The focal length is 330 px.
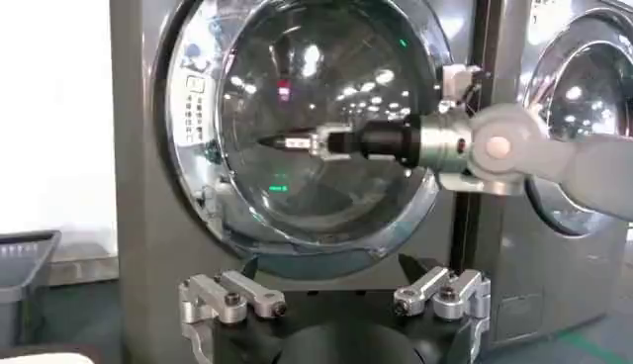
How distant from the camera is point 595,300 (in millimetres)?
962

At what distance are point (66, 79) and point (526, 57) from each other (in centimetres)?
125.6

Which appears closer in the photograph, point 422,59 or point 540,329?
point 422,59

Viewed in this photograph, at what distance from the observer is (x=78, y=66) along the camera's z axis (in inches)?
39.21

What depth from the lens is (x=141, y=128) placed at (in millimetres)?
464

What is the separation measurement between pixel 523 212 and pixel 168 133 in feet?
2.572

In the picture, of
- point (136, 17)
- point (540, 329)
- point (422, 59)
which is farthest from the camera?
point (540, 329)

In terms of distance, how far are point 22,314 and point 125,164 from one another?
43.3 centimetres

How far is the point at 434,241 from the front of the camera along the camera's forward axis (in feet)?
2.457

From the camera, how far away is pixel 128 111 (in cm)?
46.8

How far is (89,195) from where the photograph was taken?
109.0 cm

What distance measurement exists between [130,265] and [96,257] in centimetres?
79.7

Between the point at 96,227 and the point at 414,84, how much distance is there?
1.121 meters

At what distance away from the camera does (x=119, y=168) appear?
19.42 inches

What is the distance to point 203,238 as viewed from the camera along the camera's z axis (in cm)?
52.9

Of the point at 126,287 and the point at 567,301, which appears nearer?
the point at 126,287

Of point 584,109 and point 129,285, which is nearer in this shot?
point 129,285

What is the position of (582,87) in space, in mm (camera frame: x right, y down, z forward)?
(665, -235, 804)

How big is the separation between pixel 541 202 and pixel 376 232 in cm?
44.7

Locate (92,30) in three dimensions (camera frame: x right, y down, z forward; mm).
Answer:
(-681, -468, 995)

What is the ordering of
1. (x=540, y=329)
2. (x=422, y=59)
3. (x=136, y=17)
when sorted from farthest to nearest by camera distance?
(x=540, y=329) → (x=422, y=59) → (x=136, y=17)

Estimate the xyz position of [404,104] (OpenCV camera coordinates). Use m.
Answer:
(0.179, -0.155, 0.649)

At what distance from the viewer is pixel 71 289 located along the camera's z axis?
3.509 ft
